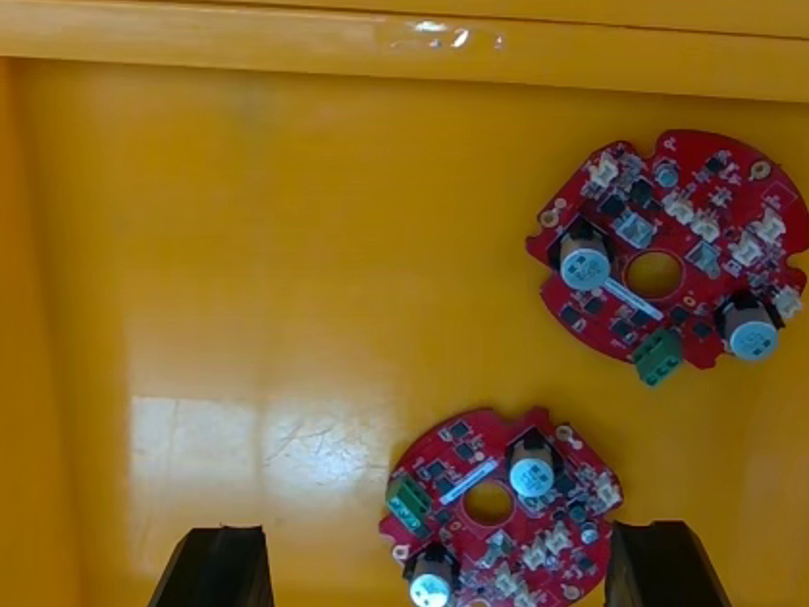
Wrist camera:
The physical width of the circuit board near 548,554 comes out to 91 mm.
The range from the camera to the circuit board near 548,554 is 292 mm.
